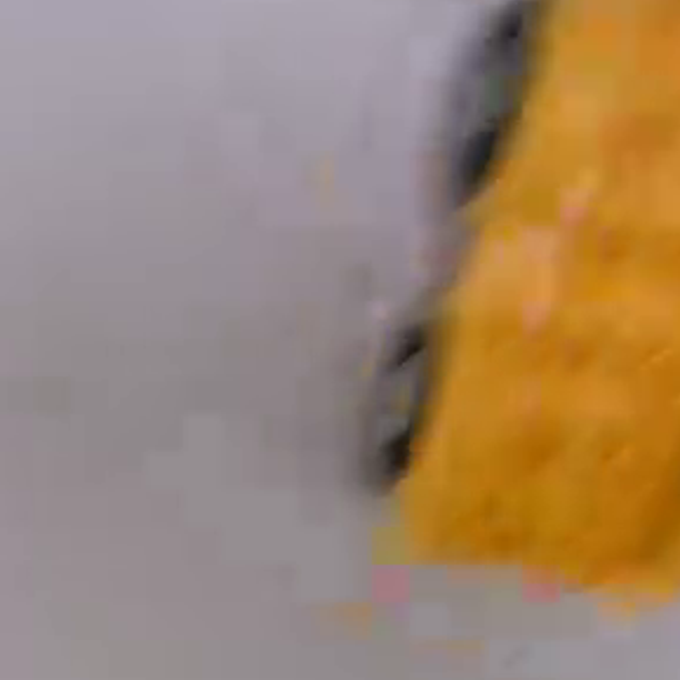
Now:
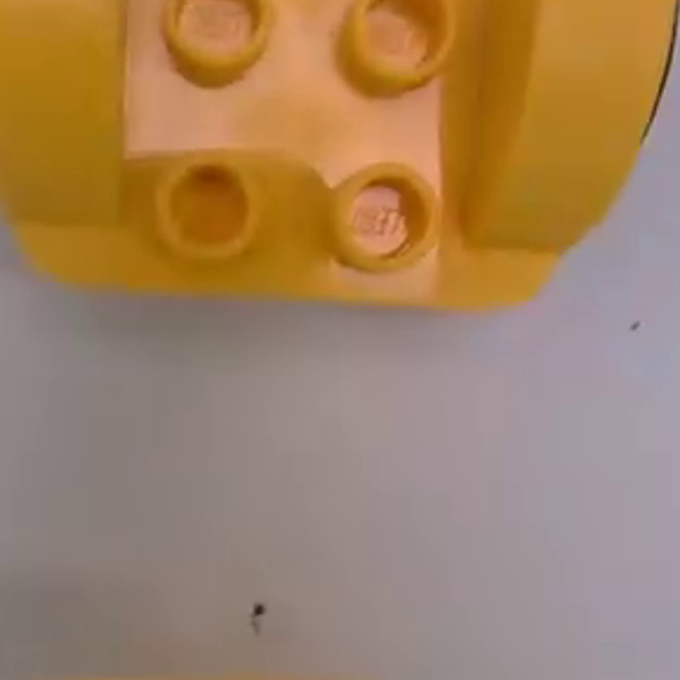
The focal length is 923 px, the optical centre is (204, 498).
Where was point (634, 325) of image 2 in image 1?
out of view
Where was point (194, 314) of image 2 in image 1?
[420, 570]
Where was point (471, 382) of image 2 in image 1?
[584, 634]
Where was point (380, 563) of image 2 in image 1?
out of view
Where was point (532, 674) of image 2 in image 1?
out of view
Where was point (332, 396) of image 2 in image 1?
[495, 628]
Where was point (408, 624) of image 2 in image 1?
out of view
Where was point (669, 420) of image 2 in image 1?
out of view
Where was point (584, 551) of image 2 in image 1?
out of view
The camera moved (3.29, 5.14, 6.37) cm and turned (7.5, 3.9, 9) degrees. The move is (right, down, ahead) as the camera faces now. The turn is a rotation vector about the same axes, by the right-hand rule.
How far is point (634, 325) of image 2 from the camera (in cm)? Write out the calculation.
Same point in image 1: out of view, so can't triangulate
Depth ≈ 10.9 cm
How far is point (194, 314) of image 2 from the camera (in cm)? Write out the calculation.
Same point in image 1: (420, 570)
Lens distortion: small
Corrected for the turn = (420, 570) rotated by (-7.5, -3.9, -9) degrees = (376, 661)
Shift in y = 661 − 314 = 347 px
Pixels from centre = 661 − 498 = 163 px
Depth = (focal length × move down − pixels from centre × move ahead) / shift = (923 × 5.14 − 163 × 6.37) / 347 = (4744.22 − 1038.31) / 347 = 3705.91 / 347 = 10.7 cm
